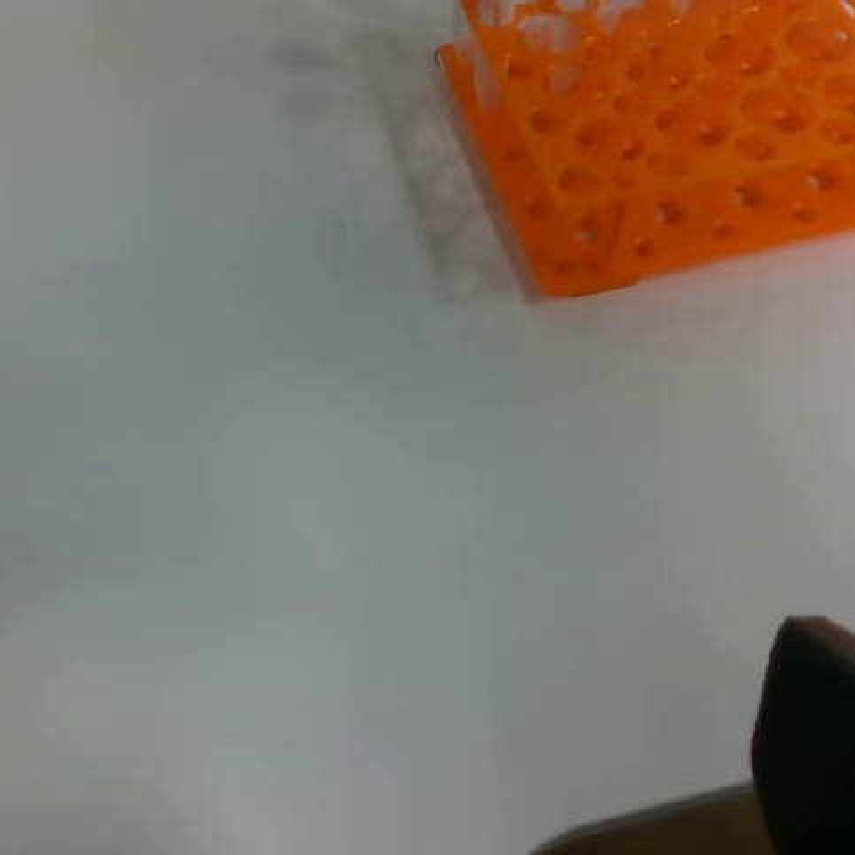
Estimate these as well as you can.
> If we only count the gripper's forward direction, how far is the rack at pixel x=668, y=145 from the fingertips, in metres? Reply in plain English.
Around 0.373 m to go.
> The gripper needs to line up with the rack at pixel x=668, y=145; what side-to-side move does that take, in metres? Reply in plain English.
Roughly 0.147 m to the right.
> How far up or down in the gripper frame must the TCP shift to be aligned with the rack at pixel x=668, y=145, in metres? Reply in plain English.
Offset is 0.007 m up.
